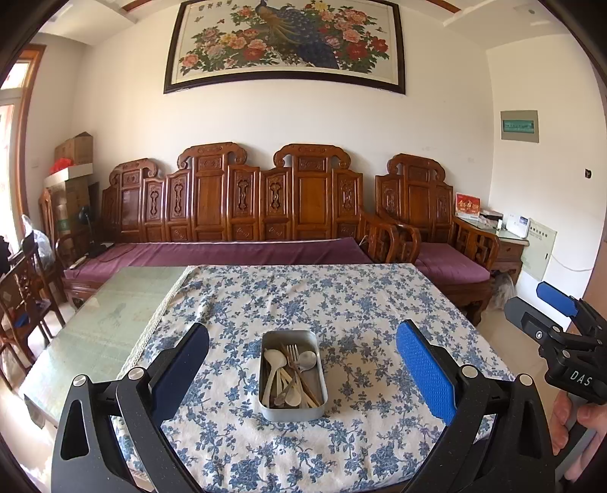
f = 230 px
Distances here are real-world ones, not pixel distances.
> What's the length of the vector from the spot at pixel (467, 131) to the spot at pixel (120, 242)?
Approximately 10.1 feet.
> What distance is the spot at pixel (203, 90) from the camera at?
I'd say 4.1 feet.
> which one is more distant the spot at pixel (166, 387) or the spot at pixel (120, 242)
The farther one is the spot at pixel (120, 242).
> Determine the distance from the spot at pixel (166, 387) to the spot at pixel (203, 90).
Roughly 6.1 feet.
